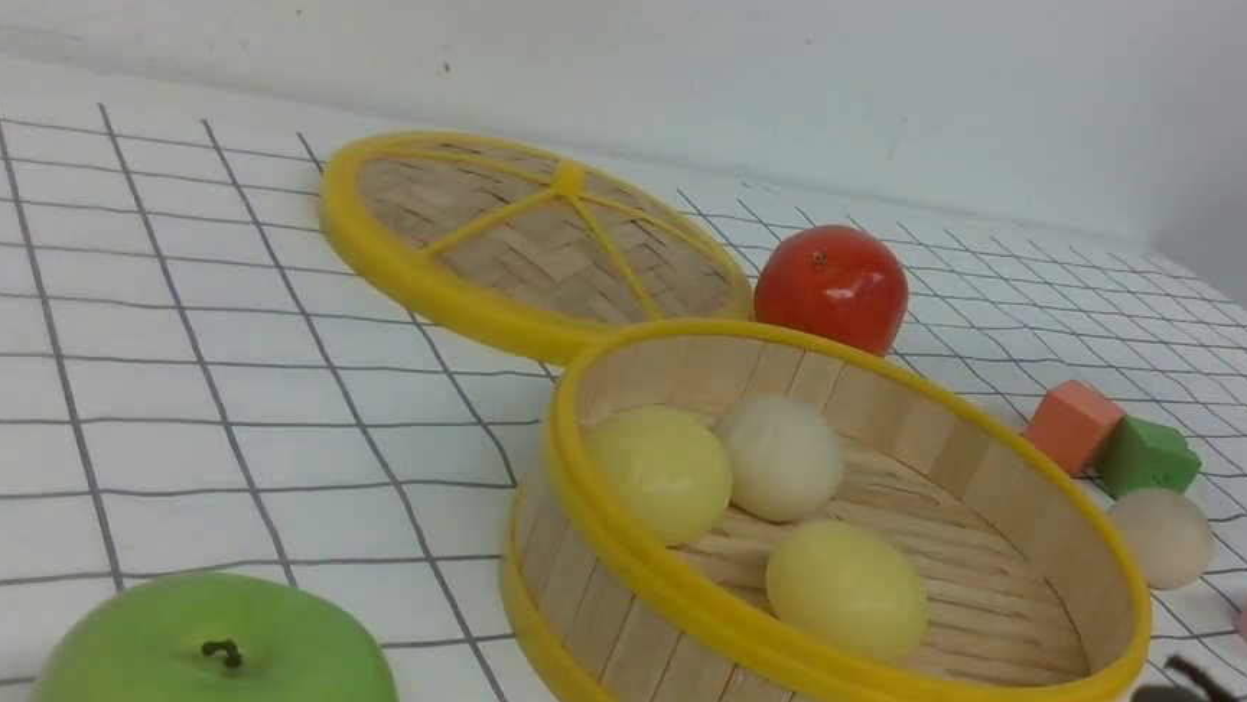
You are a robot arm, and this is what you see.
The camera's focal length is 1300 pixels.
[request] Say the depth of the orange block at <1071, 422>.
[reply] roughly 685 mm
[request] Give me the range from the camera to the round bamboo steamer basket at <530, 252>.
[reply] roughly 606 mm
